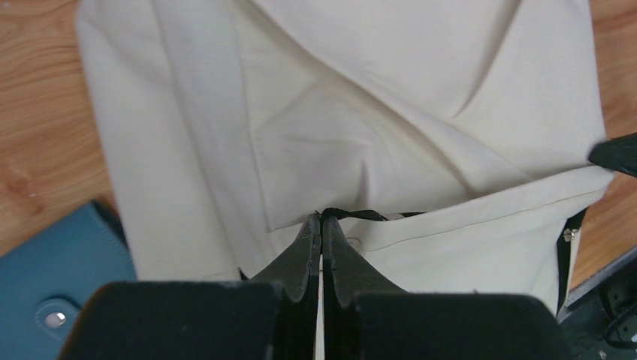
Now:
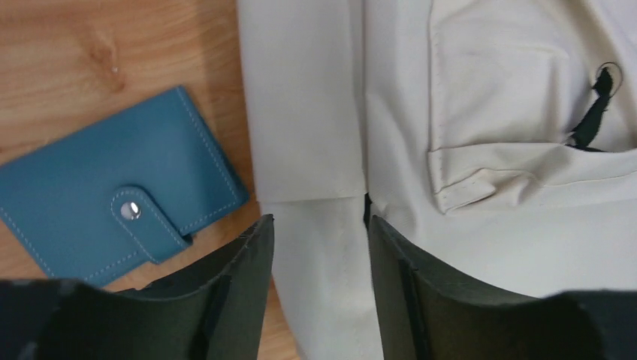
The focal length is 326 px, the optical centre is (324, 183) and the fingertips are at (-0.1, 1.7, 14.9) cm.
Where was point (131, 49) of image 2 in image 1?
[45, 175]
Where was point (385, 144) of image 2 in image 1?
[238, 230]
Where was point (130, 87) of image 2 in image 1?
[47, 207]
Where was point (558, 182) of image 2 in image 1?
[376, 245]
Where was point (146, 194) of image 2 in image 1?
[70, 303]
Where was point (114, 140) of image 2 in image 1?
[34, 261]
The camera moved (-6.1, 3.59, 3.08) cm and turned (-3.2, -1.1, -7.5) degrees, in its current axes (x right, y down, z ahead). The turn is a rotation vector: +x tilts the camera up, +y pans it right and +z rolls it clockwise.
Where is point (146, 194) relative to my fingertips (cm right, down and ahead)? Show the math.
Same point in image 1: (70, 303)
Lens distortion: small
Corrected for the turn = (70, 303) rotated by (3.2, 1.1, 7.5) degrees = (72, 249)
Parallax in x = 72 - 146 = -74 px
Pixels from centre = 72 - 324 = -252 px
Depth = (focal length * move right - pixels from centre * move ahead) / parallax = (326 * (-6.1) - (-252) * 3.08) / (-74) = (-1988.6 - (-776.16)) / (-74) = -1212.44 / (-74) = 16.4 cm
Right of the camera = (x - centre x) * depth / focal length = (146 - 324) * 16.4 / 326 = -9.0 cm
Down from the camera = (y - centre y) * depth / focal length = (194 - 183) * 16.4 / 326 = 0.6 cm
From the fingertips = (right, down, depth) - fingertips = (-9.0, 0.6, 16.4) - (-0.1, 1.7, 14.9) = (-8.9, -1.1, 1.5) cm
Would the fingertips close on that exact spot? no
